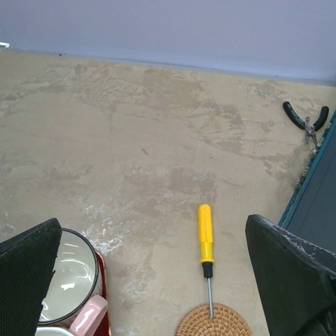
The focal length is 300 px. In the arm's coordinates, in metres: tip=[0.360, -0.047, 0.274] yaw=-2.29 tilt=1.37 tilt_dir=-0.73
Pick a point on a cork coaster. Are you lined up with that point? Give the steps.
Cork coaster: pixel (213, 322)
Where the gripper would land if lowered straight down: (143, 299)
Offset right in the picture ~ 0.086 m
Offset up in the picture ~ -0.025 m
Picture right, in the arm's axes = (cos(yaw), sin(yaw)) = (cos(-2.29), sin(-2.29)) = (-0.659, -0.752)
Picture up, in the arm's axes = (-sin(yaw), cos(yaw)) = (0.752, -0.659)
Move = offset right * picture right + offset up * picture up = 0.086 * (-0.659, -0.752) + (-0.025) * (0.752, -0.659) = (-0.075, -0.048) m
Target = tip + move = (0.360, -0.047) + (-0.075, -0.048) = (0.285, -0.095) m
Length of the move = sqrt((-0.075)**2 + (-0.048)**2) = 0.089 m
Lined up (within 0.02 m)? 0.089 >= 0.02, so no
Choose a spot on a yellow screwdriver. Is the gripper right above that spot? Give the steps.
Yellow screwdriver: pixel (206, 241)
Where the gripper would land if lowered straight down: (143, 299)
Offset right in the picture ~ 0.080 m
Offset up in the picture ~ 0.070 m
Picture right, in the arm's axes = (cos(yaw), sin(yaw)) = (cos(-2.29), sin(-2.29)) = (-0.659, -0.752)
Picture up, in the arm's axes = (-sin(yaw), cos(yaw)) = (0.752, -0.659)
Move = offset right * picture right + offset up * picture up = 0.080 * (-0.659, -0.752) + 0.070 * (0.752, -0.659) = (0.000, -0.106) m
Target = tip + move = (0.360, -0.047) + (0.000, -0.106) = (0.360, -0.153) m
Length of the move = sqrt(0.000**2 + (-0.106)**2) = 0.106 m
Lined up (within 0.02 m)? 0.106 >= 0.02, so no
